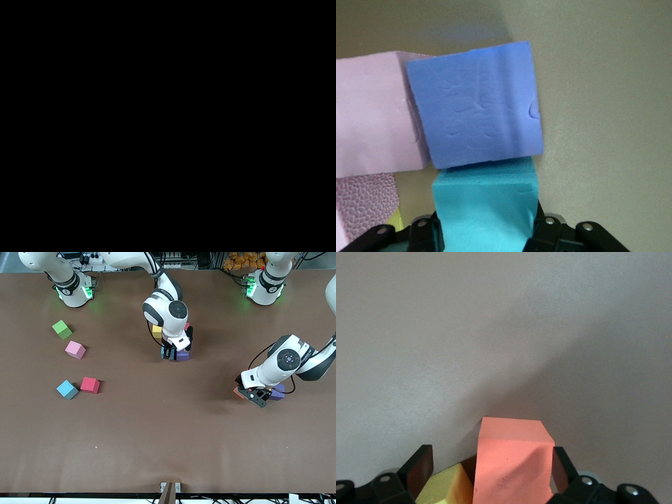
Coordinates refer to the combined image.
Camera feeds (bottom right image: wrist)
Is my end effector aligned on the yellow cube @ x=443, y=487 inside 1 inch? no
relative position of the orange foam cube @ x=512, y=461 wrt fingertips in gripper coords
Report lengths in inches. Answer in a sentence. The end effector reaches the orange foam cube @ x=512, y=461 with its fingertips after moving 0.6 inches to the right, 0.1 inches down and 0.1 inches back.
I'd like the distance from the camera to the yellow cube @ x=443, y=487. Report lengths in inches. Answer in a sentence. Judging by eye, the yellow cube @ x=443, y=487 is 7.3 inches from the camera.
